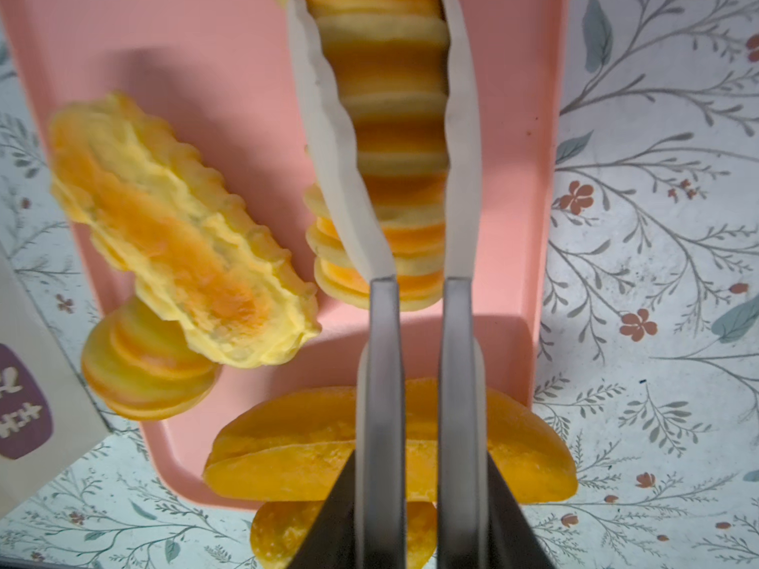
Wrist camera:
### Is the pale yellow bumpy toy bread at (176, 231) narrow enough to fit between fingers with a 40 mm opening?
No

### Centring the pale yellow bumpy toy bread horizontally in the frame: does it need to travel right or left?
Right

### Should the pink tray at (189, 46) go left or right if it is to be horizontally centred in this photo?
Right

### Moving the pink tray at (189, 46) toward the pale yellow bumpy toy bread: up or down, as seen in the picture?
Down

